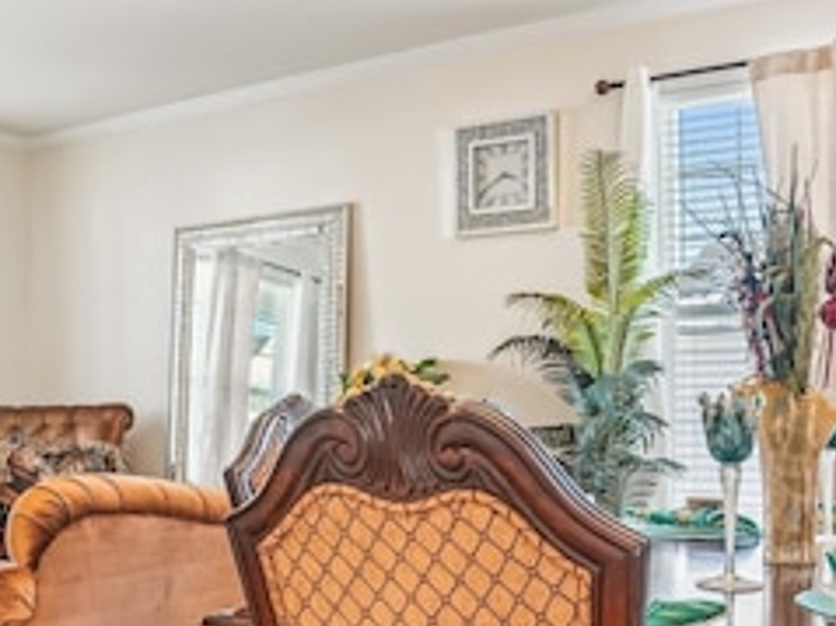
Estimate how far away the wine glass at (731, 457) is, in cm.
192.5
